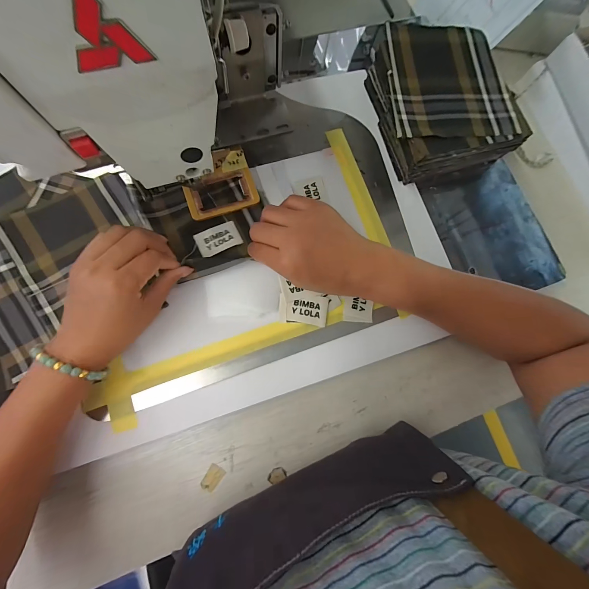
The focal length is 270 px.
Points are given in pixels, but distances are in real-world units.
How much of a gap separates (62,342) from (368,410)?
1.036ft

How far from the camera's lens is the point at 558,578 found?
14.3 cm

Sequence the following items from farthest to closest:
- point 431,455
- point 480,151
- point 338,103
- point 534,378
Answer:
point 338,103 → point 480,151 → point 534,378 → point 431,455

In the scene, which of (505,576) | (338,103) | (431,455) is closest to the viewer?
(505,576)

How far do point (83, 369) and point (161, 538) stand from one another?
19.2cm

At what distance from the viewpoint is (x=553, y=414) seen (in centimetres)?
22.5

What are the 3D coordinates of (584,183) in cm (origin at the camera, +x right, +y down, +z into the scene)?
(42.4, -16.3, 39.3)

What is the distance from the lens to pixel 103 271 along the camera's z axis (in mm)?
221

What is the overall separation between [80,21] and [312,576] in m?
0.337

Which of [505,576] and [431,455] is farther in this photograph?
[431,455]

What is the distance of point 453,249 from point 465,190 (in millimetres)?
93

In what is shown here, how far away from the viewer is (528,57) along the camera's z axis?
1.453ft

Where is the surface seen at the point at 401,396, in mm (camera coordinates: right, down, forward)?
(129, 123, 323)

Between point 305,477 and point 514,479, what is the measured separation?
16.3 cm

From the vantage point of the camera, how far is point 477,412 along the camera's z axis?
32.7 cm

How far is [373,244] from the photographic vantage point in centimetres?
25.0

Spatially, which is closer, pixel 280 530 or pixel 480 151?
pixel 280 530

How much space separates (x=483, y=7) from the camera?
1.243 ft

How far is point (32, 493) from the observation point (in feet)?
0.736

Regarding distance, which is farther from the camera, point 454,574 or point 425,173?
point 425,173

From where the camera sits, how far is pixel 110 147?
7.64 inches

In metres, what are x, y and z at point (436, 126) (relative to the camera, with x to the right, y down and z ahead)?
(0.168, -0.199, 0.319)

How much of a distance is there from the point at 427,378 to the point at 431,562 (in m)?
0.188
